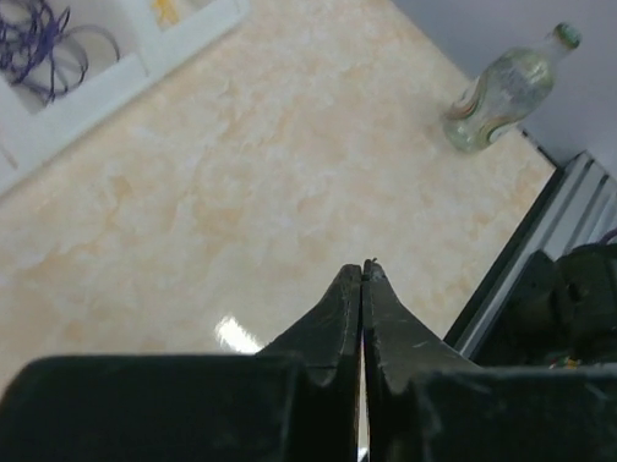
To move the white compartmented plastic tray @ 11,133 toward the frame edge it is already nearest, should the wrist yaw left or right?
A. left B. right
B.

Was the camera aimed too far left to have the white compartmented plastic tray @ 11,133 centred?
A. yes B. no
B.

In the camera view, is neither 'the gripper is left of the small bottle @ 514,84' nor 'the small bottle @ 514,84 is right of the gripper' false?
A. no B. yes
B.

